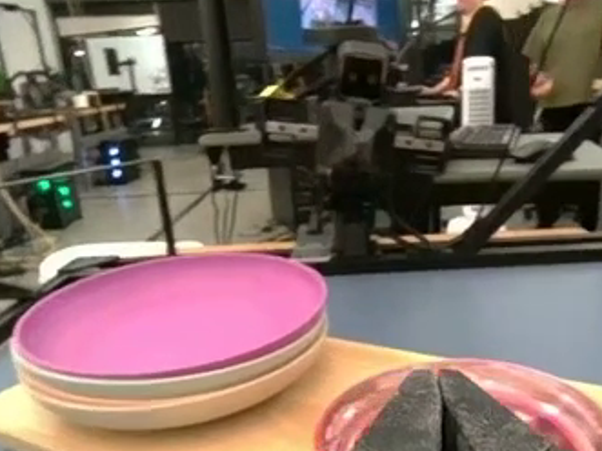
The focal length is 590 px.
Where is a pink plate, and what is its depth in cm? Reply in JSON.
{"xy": [179, 315], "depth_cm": 43.4}
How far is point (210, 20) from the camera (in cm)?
106.9
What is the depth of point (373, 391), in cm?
35.4
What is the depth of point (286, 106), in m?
0.562
